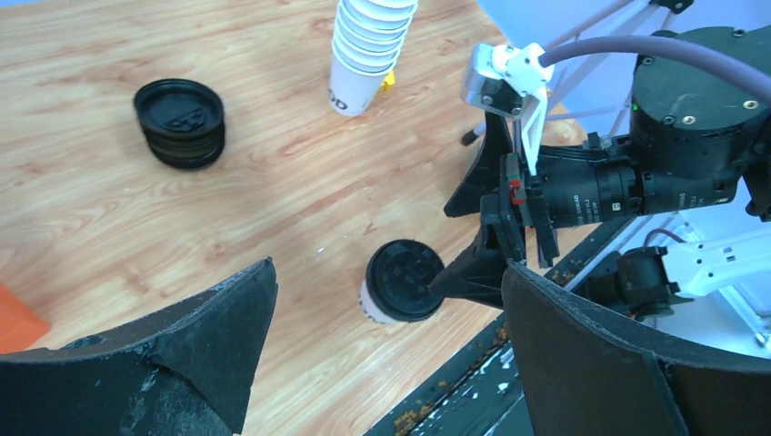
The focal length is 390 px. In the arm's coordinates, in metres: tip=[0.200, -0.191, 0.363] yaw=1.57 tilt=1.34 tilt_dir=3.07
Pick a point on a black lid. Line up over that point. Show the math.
Black lid: at (405, 265)
Going straight down, the gripper lands at: (301, 360)
Gap right in the image ~ 0.088 m
Gap up in the image ~ 0.087 m
Image right, in the arm's axes = (cos(yaw), sin(yaw)) = (cos(1.57), sin(1.57)) = (0.001, 1.000)
Image up, in the arm's axes = (-sin(yaw), cos(yaw)) = (-1.000, 0.001)
Move = gap right * image right + gap up * image up = 0.088 * (0.001, 1.000) + 0.087 * (-1.000, 0.001) = (-0.087, 0.088) m
New position = tip + move = (0.200, -0.191) + (-0.087, 0.088) = (0.113, -0.103) m
Length of the move = sqrt((-0.087)**2 + 0.088**2) = 0.124 m
Already lined up (within 0.02 m)? 0.124 >= 0.02, so no
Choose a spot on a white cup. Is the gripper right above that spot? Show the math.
White cup: at (375, 45)
Going straight down, the gripper lands at: (301, 360)
Gap right in the image ~ 0.039 m
Gap up in the image ~ 0.350 m
Image right, in the arm's axes = (cos(yaw), sin(yaw)) = (cos(1.57), sin(1.57)) = (0.001, 1.000)
Image up, in the arm's axes = (-sin(yaw), cos(yaw)) = (-1.000, 0.001)
Move = gap right * image right + gap up * image up = 0.039 * (0.001, 1.000) + 0.350 * (-1.000, 0.001) = (-0.350, 0.039) m
New position = tip + move = (0.200, -0.191) + (-0.350, 0.039) = (-0.150, -0.152) m
Length of the move = sqrt((-0.350)**2 + 0.039**2) = 0.352 m
Lined up (within 0.02 m)? 0.352 >= 0.02, so no
